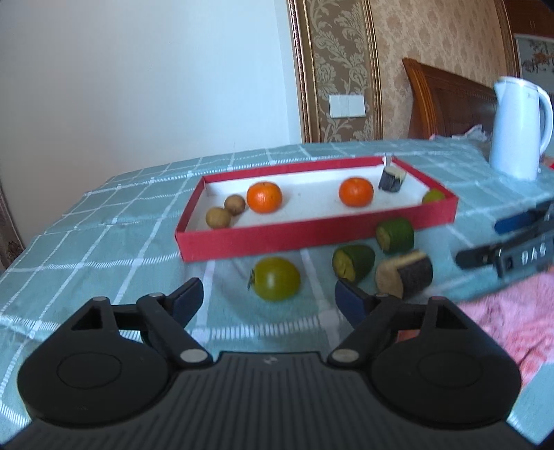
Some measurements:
depth of pixel column 123, row 223: 353 mm
distance between the green fruit at pixel column 432, row 196 and pixel column 434, row 31: 1531 mm
